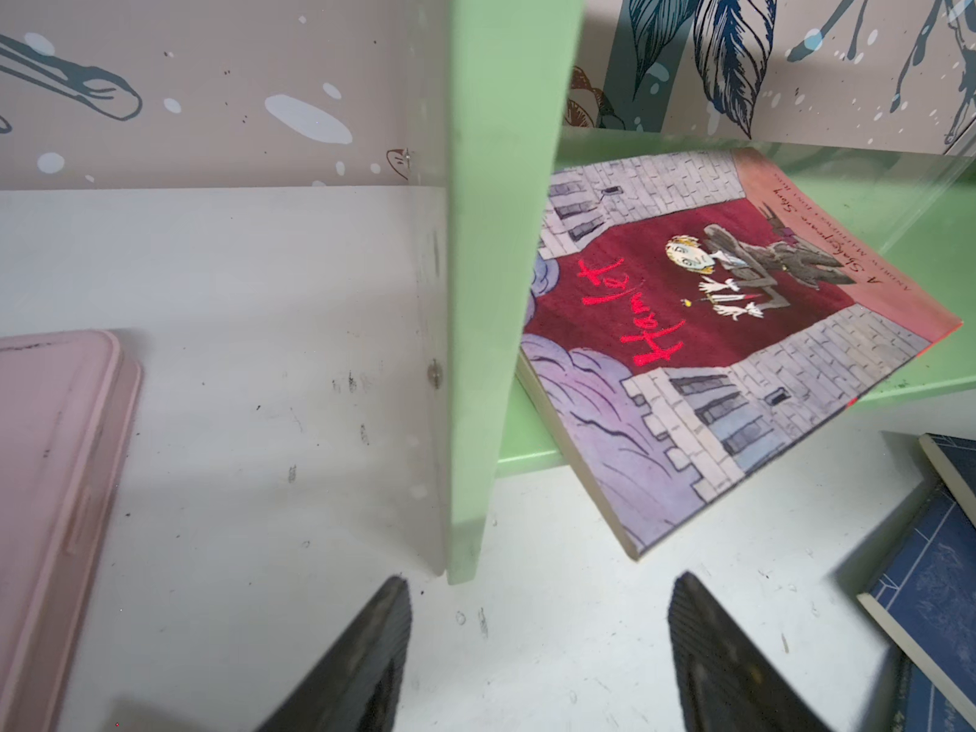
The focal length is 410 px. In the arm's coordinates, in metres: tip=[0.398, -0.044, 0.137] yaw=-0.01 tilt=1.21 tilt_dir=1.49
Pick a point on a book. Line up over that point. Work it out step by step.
Book: at (718, 318)
Going straight down, the gripper lands at: (492, 671)
Error right in the image ≈ 0.065 m
Error up in the image ≈ 0.085 m
Image right, in the arm's axes = (cos(yaw), sin(yaw)) = (cos(-0.01), sin(-0.01)) = (1.000, -0.010)
Image up, in the arm's axes = (-sin(yaw), cos(yaw)) = (0.010, 1.000)
Move = error right × image right + error up × image up = 0.065 × (1.000, -0.010) + 0.085 × (0.010, 1.000) = (0.066, 0.084) m
Goal = tip + move = (0.398, -0.044) + (0.066, 0.084) = (0.464, 0.040) m
Distance to move = √(0.066² + 0.084²) = 0.107 m
Lined up to begin with (within 0.02 m)? 0.107 ≥ 0.02, so no
